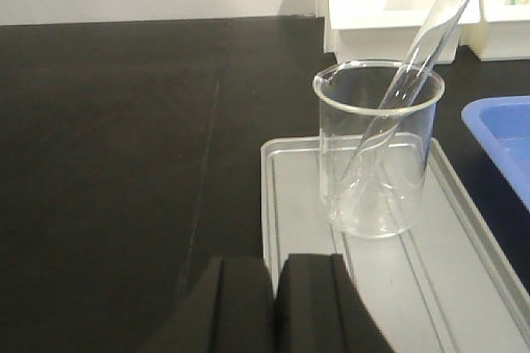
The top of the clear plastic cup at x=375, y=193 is 3.8 inches above the tabletop.
